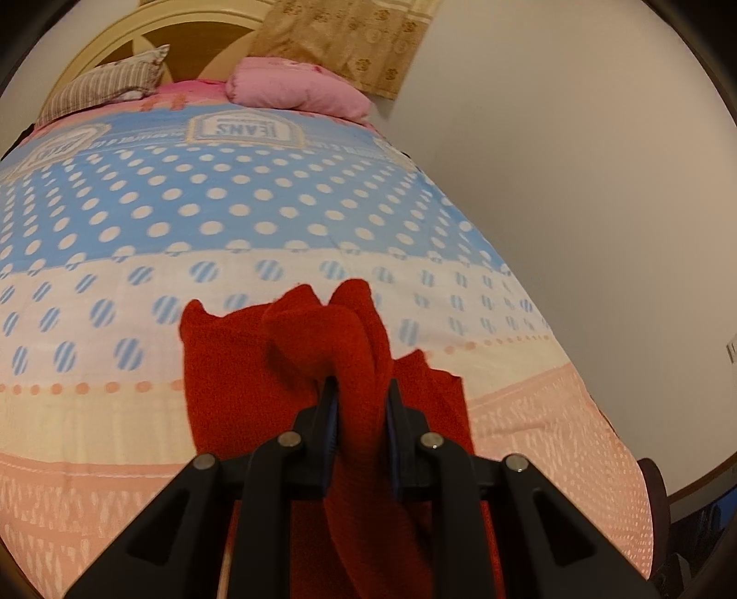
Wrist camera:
Let me know the depth of the point at (234, 129). Answer in centimetres. Answer: roughly 52.6 cm
Can you tell how far the bed at (231, 221) is from the camera, in centimetres? Answer: roughly 32.0 cm
Say the depth of the point at (281, 249). Answer in centimetres. Answer: roughly 31.5 cm
How long would a straight line from the point at (154, 475) to the bed at (231, 221) be, in centimetres? Answer: roughly 29.8 cm
Which is closer to the camera if you compare the point at (250, 188) and the point at (365, 354)? Answer: the point at (365, 354)
How far back is the point at (254, 161) relative to the point at (154, 475), as seen by the camera, in centimetres? Answer: roughly 30.7 cm
Camera distance of the point at (272, 463), in centimetres? Answer: roughly 6.4 cm
Compute the norm of the vector from the point at (365, 354) to the point at (250, 188). Answer in centimetres. Answer: roughly 38.2 cm
